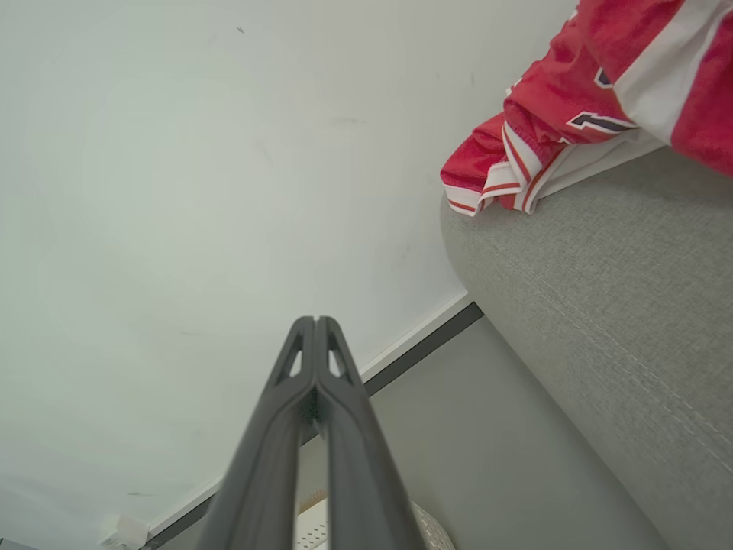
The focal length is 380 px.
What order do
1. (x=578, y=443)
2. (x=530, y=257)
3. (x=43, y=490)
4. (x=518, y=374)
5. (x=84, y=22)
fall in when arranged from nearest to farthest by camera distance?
1. (x=530, y=257)
2. (x=84, y=22)
3. (x=578, y=443)
4. (x=518, y=374)
5. (x=43, y=490)

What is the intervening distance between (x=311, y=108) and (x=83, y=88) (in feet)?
0.941

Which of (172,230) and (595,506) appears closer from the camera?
(595,506)

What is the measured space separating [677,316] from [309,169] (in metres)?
0.453

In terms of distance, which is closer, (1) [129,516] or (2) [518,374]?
(2) [518,374]

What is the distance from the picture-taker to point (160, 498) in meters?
0.819

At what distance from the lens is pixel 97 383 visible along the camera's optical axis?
63.1 centimetres

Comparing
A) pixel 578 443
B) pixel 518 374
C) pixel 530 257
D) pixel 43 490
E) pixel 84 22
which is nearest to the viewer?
pixel 530 257

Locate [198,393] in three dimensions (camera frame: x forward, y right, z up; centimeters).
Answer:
(68.7, -33.8, -23.4)

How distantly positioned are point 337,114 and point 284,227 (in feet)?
0.573

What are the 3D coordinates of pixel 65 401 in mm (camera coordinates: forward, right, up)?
(636, -594, -247)

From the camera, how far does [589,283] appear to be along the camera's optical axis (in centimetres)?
24.4

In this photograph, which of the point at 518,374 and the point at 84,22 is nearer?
the point at 84,22

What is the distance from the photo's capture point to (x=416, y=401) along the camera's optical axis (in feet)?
2.314

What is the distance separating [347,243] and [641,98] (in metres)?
0.445

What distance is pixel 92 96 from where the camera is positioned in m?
0.439

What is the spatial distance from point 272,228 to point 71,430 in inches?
24.38

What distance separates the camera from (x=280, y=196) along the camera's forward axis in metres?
0.549

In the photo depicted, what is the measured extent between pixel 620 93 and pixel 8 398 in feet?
3.186

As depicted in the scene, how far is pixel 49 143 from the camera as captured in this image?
0.450 m

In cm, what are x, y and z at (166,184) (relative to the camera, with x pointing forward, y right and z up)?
(50.5, -28.7, 13.0)

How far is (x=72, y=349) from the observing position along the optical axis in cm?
58.9

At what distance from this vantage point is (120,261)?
1.768 ft
